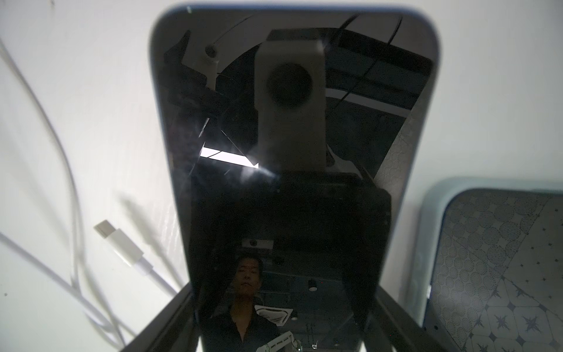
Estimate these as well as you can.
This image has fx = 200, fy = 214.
**depth of the point at (429, 163)
Use cm.**
The range from the camera to the point at (429, 163) is 8.5 cm.

**Would you say the point at (490, 64) sits under 3.2 cm away from the camera?**
No

**How far does the point at (339, 332) lie from the point of view of this shot? Use cm.**
Looking through the camera, the point at (339, 332) is about 9.0 cm away.

